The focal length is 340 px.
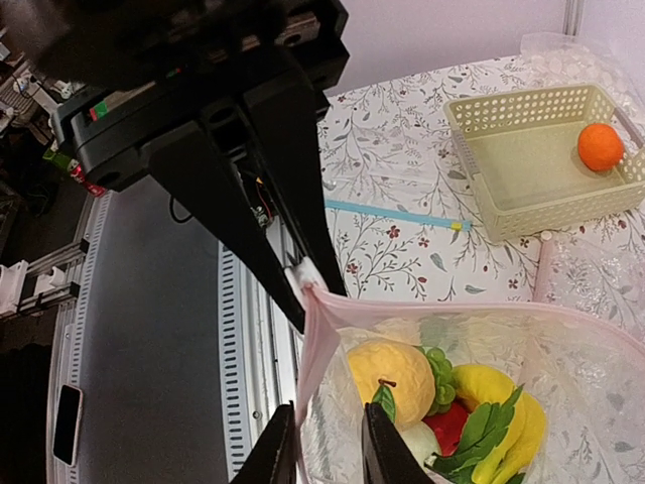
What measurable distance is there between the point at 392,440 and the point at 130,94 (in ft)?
0.370

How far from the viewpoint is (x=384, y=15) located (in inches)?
22.26

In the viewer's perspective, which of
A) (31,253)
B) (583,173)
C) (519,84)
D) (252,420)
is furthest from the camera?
(31,253)

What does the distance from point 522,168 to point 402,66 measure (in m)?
0.365

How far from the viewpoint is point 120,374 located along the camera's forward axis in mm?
481

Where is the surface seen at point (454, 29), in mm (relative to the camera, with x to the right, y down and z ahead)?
(274, -444, 597)

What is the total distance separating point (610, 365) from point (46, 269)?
3.682 ft

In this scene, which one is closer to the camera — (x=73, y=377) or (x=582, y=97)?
(x=582, y=97)

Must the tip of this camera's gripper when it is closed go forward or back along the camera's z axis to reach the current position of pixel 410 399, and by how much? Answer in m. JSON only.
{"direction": "forward", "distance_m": 0.112}

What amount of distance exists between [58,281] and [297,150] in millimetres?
829

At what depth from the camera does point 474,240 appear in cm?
43.1

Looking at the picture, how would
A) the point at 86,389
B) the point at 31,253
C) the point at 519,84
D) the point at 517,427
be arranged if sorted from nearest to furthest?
the point at 517,427 → the point at 86,389 → the point at 519,84 → the point at 31,253

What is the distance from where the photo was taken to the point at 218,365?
0.445 metres

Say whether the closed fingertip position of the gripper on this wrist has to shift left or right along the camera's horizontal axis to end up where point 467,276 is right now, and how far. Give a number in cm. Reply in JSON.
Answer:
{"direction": "right", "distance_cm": 18.1}

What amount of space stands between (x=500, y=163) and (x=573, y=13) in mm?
514

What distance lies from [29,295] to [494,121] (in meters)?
1.100

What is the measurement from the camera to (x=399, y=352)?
0.221m

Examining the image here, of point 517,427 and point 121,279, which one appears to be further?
point 121,279

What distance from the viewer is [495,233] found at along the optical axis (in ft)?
1.293

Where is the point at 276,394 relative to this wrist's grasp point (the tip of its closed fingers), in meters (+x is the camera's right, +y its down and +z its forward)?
(-0.061, 0.143, 0.310)

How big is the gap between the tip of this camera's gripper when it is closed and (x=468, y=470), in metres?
0.169

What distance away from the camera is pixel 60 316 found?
59.3cm

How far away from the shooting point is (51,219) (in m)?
2.266

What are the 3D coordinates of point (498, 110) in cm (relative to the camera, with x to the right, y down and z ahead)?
(27.1, -20.1, 46.2)

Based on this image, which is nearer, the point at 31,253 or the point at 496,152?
the point at 496,152

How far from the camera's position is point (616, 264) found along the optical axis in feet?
1.138

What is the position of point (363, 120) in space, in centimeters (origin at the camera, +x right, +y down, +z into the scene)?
(7.2, -21.9, 60.1)
